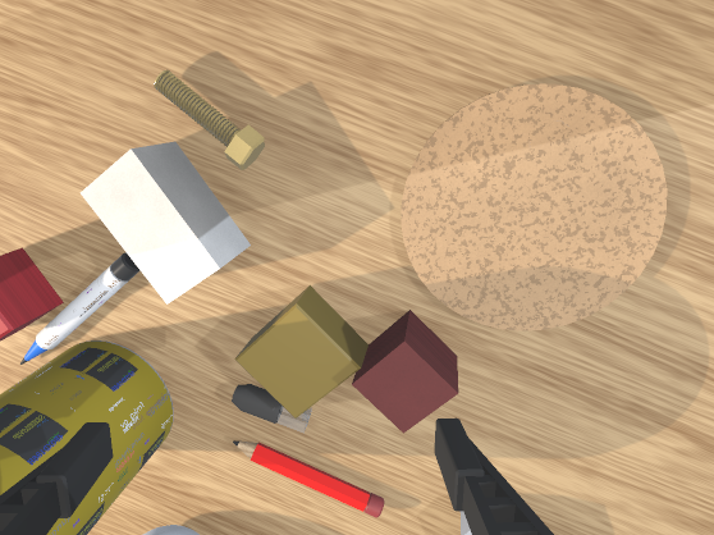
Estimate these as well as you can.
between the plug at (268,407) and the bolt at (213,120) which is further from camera plug
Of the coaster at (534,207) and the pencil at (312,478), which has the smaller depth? coaster
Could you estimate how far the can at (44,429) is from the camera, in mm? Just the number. 199
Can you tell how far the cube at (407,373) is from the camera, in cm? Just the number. 20
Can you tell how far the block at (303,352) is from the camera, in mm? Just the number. 217
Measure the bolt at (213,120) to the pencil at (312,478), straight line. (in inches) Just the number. 7
